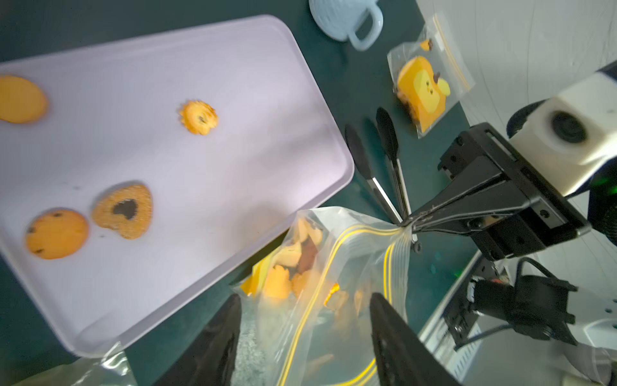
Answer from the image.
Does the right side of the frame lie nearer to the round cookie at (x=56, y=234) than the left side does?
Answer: no
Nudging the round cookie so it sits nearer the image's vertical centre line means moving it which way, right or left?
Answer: right
